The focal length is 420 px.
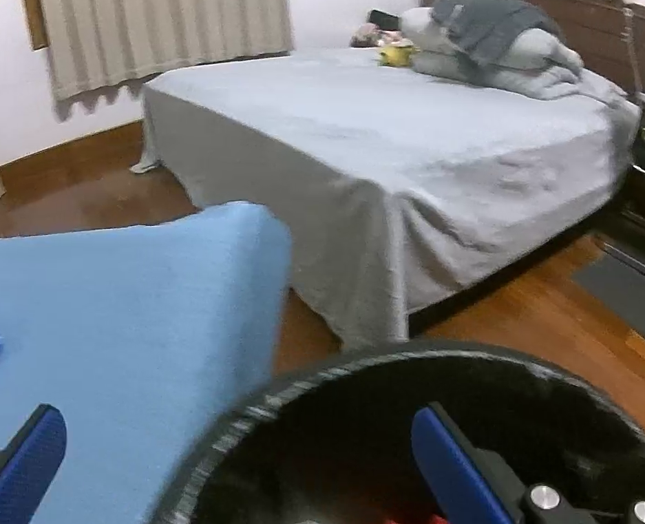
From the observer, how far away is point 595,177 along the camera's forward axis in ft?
4.142

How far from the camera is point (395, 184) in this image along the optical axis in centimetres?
72.0

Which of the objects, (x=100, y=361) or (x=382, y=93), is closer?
(x=100, y=361)

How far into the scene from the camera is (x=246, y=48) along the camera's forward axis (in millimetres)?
2462

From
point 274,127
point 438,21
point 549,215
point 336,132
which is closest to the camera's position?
point 336,132

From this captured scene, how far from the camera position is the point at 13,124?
1868 millimetres

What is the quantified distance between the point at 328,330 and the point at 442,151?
20.10 inches

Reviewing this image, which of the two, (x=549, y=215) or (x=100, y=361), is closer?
(x=100, y=361)

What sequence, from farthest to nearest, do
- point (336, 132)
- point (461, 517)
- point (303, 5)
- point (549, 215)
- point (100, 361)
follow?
point (303, 5)
point (549, 215)
point (336, 132)
point (100, 361)
point (461, 517)

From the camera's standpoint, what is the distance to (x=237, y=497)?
22.4 centimetres

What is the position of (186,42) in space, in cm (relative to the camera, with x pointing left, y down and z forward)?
(75.9, -136.0, 222.7)

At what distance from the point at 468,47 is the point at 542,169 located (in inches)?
26.10

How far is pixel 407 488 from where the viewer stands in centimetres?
28.7

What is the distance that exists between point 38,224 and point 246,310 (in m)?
1.732

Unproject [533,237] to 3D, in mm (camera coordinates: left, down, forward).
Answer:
(-606, -78, 1096)

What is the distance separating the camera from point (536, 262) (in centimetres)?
128.5

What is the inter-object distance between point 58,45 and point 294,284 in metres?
1.967

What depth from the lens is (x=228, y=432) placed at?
0.221 metres

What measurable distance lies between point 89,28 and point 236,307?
7.625ft

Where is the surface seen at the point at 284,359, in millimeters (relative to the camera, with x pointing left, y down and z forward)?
(86, 228, 974)

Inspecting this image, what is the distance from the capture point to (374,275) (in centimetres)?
78.2

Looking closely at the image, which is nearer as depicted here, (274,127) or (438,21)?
(274,127)

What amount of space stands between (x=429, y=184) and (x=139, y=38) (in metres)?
2.110
